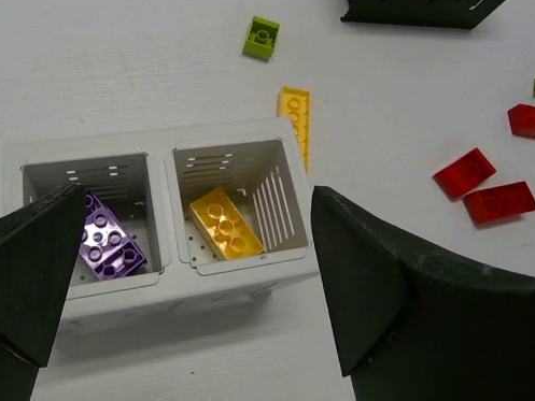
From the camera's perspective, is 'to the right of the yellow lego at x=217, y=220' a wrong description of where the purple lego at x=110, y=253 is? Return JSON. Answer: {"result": "yes"}
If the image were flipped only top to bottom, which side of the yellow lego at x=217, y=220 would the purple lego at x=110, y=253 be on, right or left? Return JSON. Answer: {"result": "left"}
